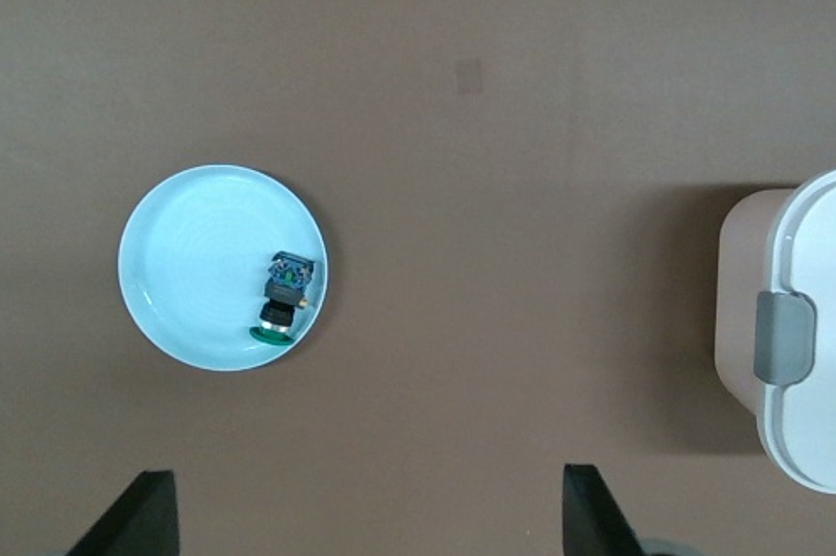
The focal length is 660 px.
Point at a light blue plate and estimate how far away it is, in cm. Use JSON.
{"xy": [201, 240], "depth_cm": 58.6}
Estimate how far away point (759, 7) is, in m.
0.571
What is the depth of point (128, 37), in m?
0.570
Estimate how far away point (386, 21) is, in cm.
57.0
